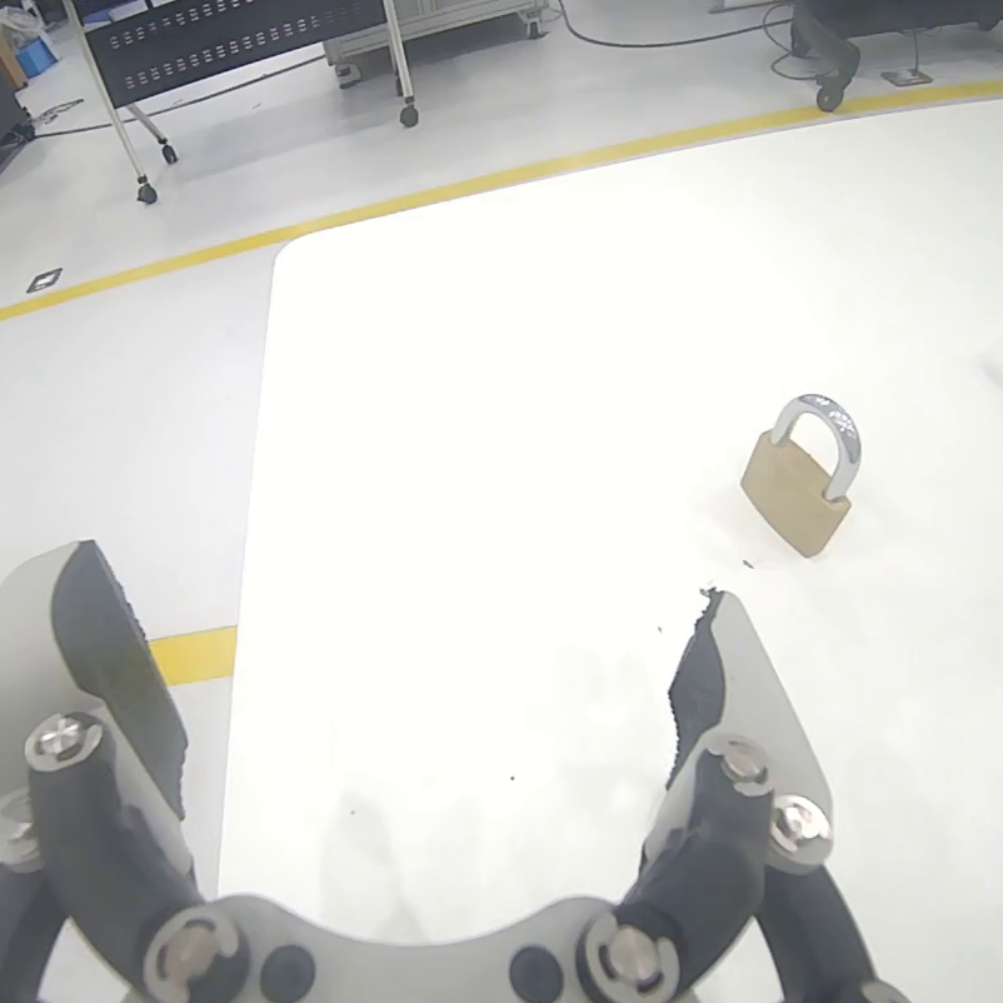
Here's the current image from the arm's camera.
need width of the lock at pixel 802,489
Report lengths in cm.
about 4.3 centimetres
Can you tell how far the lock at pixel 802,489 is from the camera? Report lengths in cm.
about 23.0 centimetres
